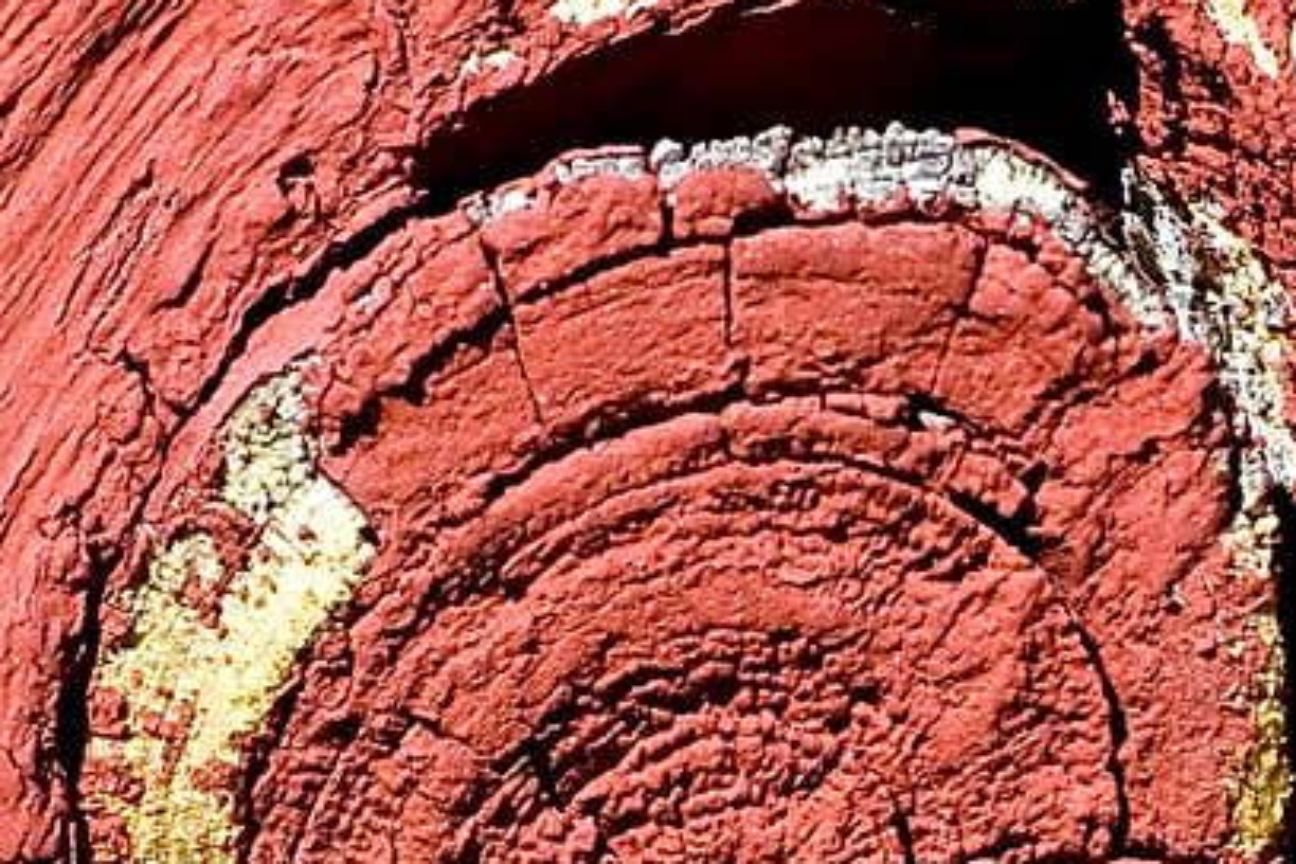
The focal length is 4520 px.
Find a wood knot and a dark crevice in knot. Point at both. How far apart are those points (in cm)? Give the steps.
Wood knot: at (697, 795), depth ≈ 16.3 cm
Dark crevice in knot: at (833, 74), depth ≈ 16.0 cm
Difference across the image ≈ 2.6 cm
Depth difference = 16.3 - 16.0 = 0.3 cm
Straight-line distance = sqrt(difference across the image^2 + depth difference^2) = sqrt(2.6^2 + 0.3^2) = 2.6 cm
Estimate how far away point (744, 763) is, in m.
0.163
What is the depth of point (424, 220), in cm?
16.0
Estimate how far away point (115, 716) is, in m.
0.163
